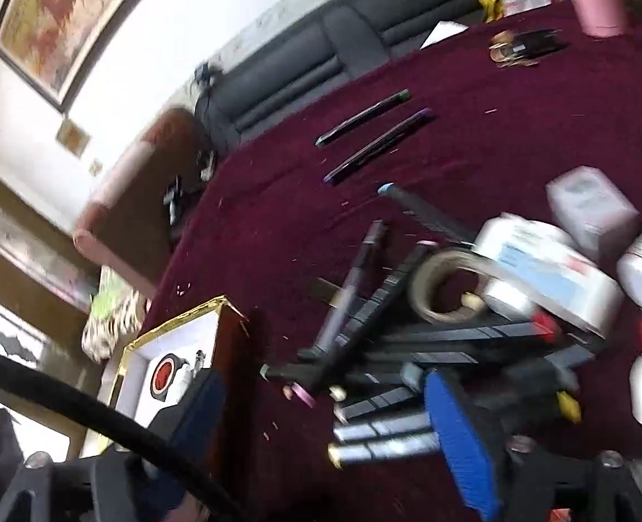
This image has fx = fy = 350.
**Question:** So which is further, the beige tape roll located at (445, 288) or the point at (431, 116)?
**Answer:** Comparing the point at (431, 116) and the beige tape roll located at (445, 288), the more distant object is the point at (431, 116).

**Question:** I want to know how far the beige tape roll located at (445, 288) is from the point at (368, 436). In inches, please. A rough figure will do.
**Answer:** The real-world distance between the beige tape roll located at (445, 288) and the point at (368, 436) is approximately 4 in.

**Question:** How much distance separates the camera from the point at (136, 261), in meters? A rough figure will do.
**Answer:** Seen from the camera, the point at (136, 261) lies at a depth of 1.32 m.

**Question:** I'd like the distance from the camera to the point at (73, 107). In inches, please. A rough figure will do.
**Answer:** Looking through the camera, the point at (73, 107) is about 67 in away.

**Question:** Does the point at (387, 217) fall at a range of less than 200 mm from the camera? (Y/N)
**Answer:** N

